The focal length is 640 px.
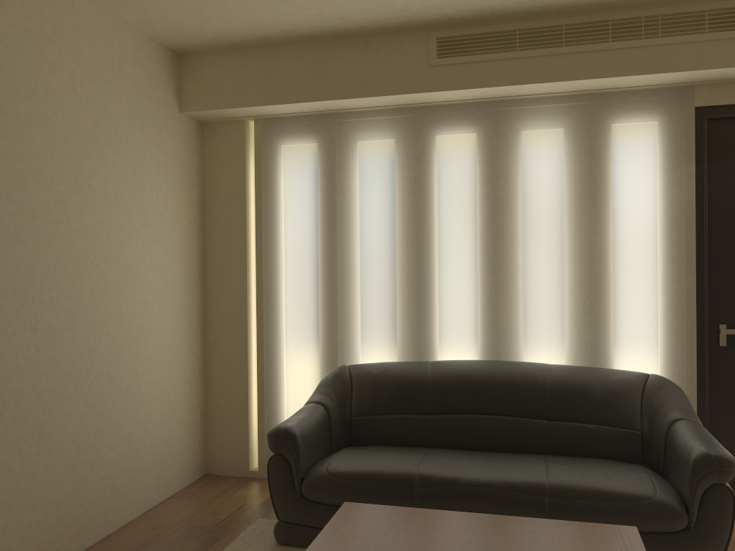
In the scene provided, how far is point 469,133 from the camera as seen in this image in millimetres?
4185

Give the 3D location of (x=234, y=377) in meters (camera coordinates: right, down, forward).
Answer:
(-0.97, 0.75, 4.65)

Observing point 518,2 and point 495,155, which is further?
point 495,155

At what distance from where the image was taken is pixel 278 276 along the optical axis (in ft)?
14.9

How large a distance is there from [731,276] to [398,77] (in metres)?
2.37

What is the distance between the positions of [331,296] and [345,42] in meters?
1.69

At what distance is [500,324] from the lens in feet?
13.6

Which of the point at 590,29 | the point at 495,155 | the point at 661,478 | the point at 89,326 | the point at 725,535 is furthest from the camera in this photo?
the point at 495,155

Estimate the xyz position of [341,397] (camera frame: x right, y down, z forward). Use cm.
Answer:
(-17, 77, 402)

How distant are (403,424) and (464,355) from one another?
667 mm

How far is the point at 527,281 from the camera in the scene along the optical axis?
4.10 meters

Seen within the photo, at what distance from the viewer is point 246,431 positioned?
4.63 metres

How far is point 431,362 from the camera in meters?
4.03

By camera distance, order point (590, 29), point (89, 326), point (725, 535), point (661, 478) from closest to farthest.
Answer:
point (725, 535) → point (661, 478) → point (89, 326) → point (590, 29)

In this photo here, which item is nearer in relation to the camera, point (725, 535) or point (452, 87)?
point (725, 535)

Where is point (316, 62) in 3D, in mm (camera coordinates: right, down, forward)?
(-335, -1388, 4152)

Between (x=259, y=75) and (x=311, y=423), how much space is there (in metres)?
2.30

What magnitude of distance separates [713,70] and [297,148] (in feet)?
8.58

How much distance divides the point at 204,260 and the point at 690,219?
3283 mm

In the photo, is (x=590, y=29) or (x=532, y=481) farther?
(x=590, y=29)

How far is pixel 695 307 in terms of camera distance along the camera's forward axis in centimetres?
385

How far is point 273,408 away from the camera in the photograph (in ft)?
14.9

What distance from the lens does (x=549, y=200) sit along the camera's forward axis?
4.06 m
